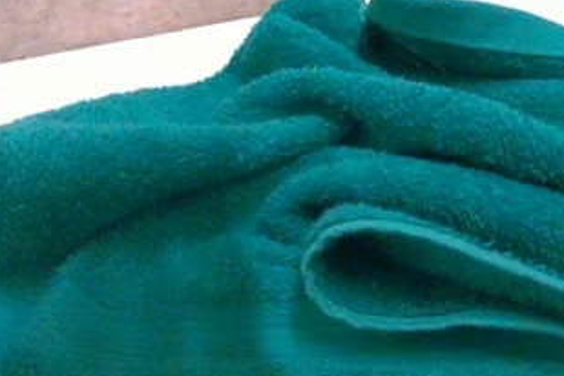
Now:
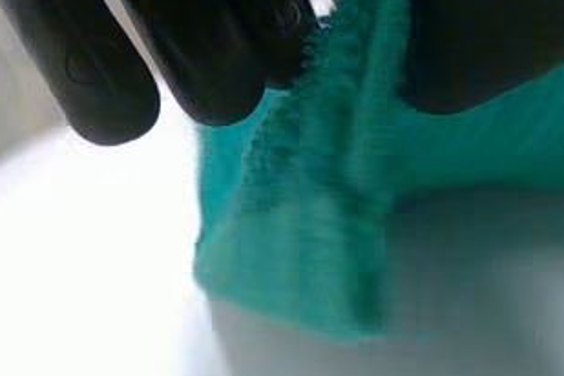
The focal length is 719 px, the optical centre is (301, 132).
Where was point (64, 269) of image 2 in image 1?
out of view
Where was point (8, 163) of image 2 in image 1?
out of view
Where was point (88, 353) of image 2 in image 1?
out of view
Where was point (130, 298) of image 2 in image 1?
out of view
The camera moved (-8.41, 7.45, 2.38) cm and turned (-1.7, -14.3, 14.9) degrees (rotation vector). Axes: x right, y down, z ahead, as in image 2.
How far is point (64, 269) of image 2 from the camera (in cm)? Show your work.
Match in image 1: out of view, so can't triangulate
Depth ≈ 37.6 cm
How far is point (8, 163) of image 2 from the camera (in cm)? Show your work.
Match in image 1: out of view, so can't triangulate
Depth ≈ 62.9 cm
